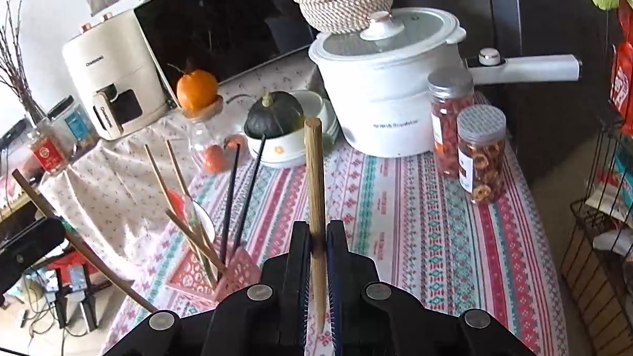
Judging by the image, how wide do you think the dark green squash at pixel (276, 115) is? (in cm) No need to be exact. 10 cm
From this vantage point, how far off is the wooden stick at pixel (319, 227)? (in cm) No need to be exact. 12 cm
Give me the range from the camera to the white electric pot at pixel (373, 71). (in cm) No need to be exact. 39 cm
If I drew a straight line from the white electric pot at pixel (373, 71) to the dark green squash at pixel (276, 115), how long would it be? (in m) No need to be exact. 0.20 m
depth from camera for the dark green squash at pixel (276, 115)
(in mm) 523 mm
